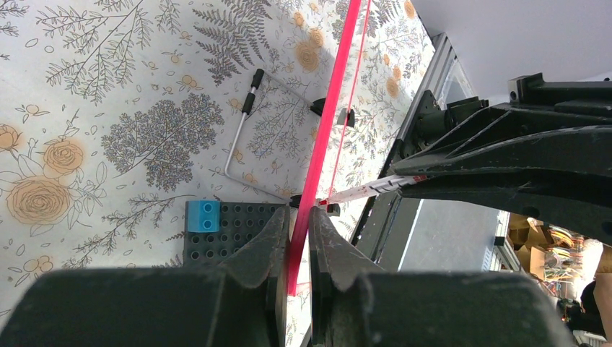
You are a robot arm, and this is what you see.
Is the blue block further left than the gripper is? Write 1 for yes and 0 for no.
1
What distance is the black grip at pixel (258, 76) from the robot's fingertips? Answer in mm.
297 millimeters
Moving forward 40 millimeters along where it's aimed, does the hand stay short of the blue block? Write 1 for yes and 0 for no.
1
